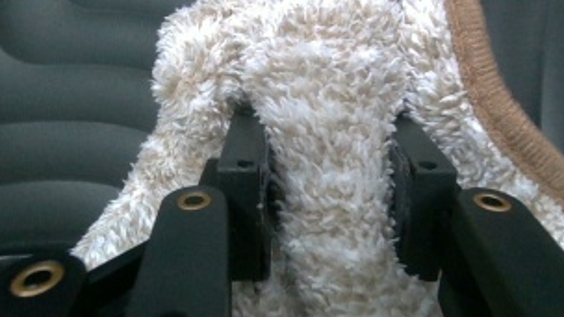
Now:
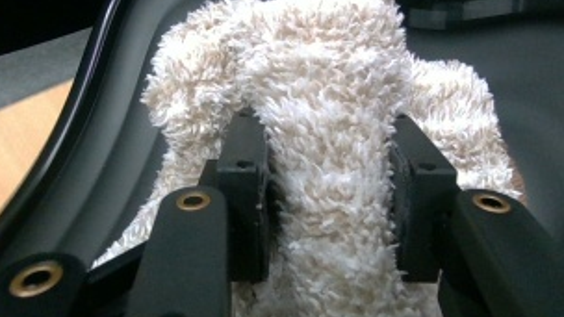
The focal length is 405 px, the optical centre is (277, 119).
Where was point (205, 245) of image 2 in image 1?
on the gripper
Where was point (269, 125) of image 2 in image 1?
moved
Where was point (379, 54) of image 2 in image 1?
moved
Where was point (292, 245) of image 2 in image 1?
moved
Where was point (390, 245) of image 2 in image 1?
moved
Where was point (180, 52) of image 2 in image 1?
moved
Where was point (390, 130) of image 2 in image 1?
moved
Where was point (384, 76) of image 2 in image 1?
moved
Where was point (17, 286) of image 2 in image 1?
on the gripper
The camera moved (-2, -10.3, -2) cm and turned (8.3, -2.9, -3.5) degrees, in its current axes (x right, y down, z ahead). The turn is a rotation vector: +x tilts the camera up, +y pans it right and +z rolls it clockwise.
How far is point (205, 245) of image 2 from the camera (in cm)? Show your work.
Same point in image 1: it moves with the camera, so can't triangulate
Depth ≈ 6.0 cm
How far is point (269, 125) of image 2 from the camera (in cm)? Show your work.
Same point in image 1: it moved, so can't triangulate
Depth ≈ 9.3 cm
